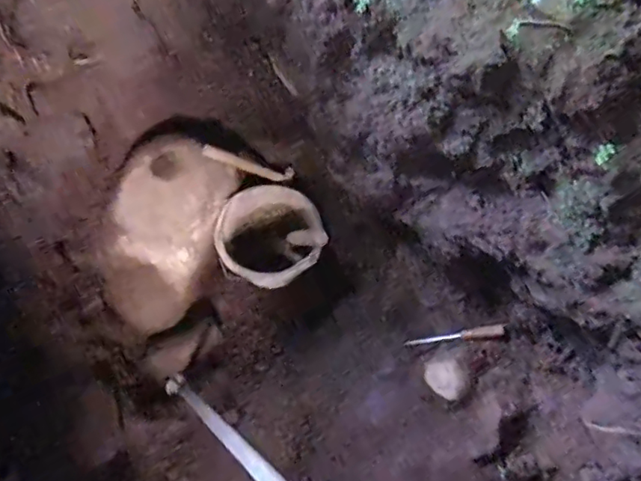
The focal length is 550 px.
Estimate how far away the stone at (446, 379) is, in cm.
112.7
